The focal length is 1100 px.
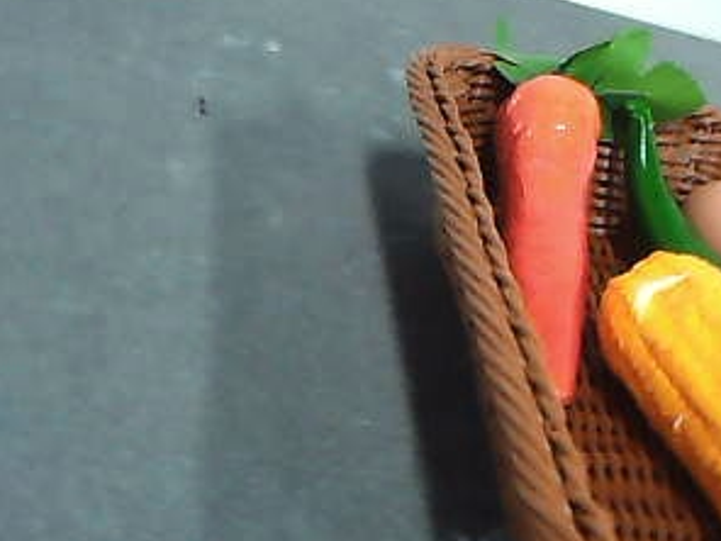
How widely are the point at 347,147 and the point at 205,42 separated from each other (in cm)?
9.6

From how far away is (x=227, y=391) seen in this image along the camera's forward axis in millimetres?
323

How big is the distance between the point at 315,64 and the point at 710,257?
222mm

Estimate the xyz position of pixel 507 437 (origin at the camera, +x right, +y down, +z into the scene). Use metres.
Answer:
(0.032, 0.037, 0.242)

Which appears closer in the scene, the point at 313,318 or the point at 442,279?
the point at 313,318

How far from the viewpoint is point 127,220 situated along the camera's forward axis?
15.06 inches

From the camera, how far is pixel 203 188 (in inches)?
16.22

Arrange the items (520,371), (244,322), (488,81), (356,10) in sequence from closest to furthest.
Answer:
(520,371) → (244,322) → (488,81) → (356,10)

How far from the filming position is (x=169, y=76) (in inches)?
18.95

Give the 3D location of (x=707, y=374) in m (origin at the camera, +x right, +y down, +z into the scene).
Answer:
(0.098, 0.029, 0.304)

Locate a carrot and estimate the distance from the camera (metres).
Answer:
[546,208], 0.362 metres

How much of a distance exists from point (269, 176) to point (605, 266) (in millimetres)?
135

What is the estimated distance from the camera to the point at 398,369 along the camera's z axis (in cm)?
35.3

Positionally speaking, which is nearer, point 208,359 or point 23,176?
point 208,359

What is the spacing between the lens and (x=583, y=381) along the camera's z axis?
0.352m

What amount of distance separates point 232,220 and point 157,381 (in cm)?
9.5

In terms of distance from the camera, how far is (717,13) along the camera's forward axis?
0.765 meters

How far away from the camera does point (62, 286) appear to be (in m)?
0.344
